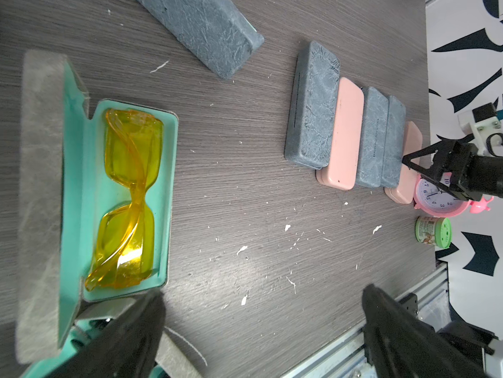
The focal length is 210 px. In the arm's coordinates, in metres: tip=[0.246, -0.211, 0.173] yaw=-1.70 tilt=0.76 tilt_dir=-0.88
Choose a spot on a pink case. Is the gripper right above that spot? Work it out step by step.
Pink case: at (338, 175)
Spot straight below the gripper: (180, 240)
Offset right in the picture ≈ 0.221 m
Offset up in the picture ≈ 0.074 m
Picture right, in the arm's axes = (cos(yaw), sin(yaw)) = (cos(-1.70), sin(-1.70)) = (-0.129, -0.992)
Picture up, in the arm's axes = (-sin(yaw), cos(yaw)) = (0.992, -0.129)
Move = offset right × picture right + offset up × picture up = 0.221 × (-0.129, -0.992) + 0.074 × (0.992, -0.129) = (0.045, -0.229) m
Target = tip + move = (0.246, -0.211) + (0.045, -0.229) = (0.291, -0.440) m
Length of the move = √(0.045² + (-0.229)²) = 0.233 m
Lined up (within 0.02 m)? 0.233 ≥ 0.02, so no
